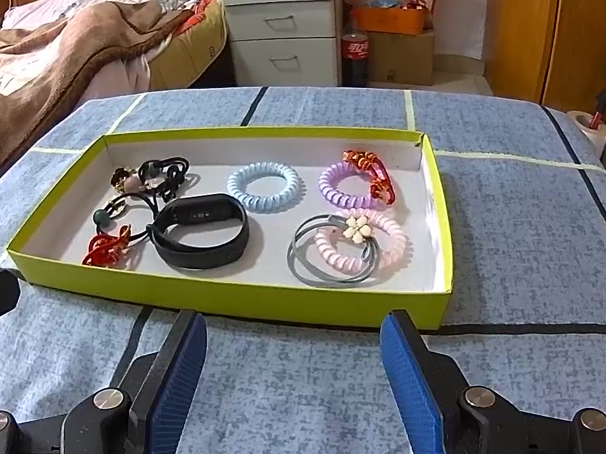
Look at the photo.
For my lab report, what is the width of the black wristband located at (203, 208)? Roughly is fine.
Something like 65 mm.
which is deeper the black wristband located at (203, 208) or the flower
Probably the black wristband.
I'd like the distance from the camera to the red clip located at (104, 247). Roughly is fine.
Its depth is about 241 mm.
